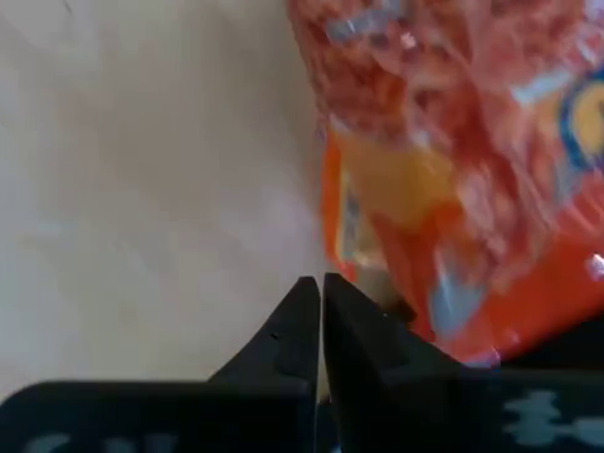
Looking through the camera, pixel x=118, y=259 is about 14 cm away.
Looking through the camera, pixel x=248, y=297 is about 15 cm away.
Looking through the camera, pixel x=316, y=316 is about 8 cm away.
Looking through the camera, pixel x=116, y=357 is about 15 cm away.
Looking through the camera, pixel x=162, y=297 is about 14 cm away.
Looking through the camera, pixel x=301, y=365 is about 6 cm away.
